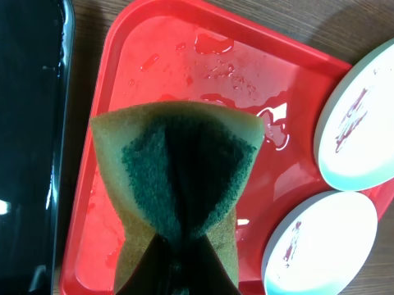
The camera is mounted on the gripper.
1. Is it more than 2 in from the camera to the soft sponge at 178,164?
yes
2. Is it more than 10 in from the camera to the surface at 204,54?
no
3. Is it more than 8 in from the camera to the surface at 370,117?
yes
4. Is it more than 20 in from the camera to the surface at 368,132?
no
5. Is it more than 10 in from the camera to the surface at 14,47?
no
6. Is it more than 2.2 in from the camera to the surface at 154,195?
yes
